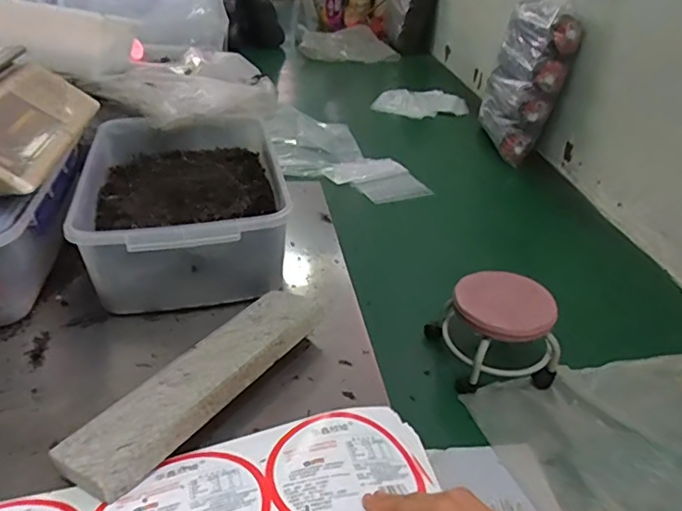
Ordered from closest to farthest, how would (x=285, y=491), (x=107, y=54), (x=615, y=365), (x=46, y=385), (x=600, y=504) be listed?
(x=285, y=491), (x=46, y=385), (x=107, y=54), (x=600, y=504), (x=615, y=365)

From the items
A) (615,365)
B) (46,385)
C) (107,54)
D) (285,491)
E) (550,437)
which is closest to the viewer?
(285,491)

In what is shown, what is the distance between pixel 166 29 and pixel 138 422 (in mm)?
1805

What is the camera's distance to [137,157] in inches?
41.17

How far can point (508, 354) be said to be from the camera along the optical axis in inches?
59.15

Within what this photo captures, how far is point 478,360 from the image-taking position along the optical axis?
1.482m

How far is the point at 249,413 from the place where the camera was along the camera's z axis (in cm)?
65.3

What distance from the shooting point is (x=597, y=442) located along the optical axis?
4.519 ft

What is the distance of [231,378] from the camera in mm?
615

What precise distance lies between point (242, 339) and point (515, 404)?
103.7 cm

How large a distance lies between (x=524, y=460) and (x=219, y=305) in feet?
3.064

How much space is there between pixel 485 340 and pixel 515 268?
875 mm

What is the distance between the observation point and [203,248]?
2.409 feet

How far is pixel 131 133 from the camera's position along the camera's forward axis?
107.0 centimetres

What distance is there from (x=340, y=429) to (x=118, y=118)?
2.494ft

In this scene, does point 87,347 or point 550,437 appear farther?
point 550,437

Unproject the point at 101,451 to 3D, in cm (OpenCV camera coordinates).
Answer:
(-23.3, 19.0, 53.6)

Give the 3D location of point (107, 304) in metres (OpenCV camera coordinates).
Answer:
(-0.326, 0.068, 0.768)

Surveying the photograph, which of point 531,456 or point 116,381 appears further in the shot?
point 531,456

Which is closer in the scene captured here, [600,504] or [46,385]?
[46,385]

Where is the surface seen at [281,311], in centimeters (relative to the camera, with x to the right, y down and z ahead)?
(-7.8, 7.3, 71.9)

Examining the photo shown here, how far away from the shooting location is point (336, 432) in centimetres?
58.7

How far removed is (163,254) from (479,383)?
1058 mm
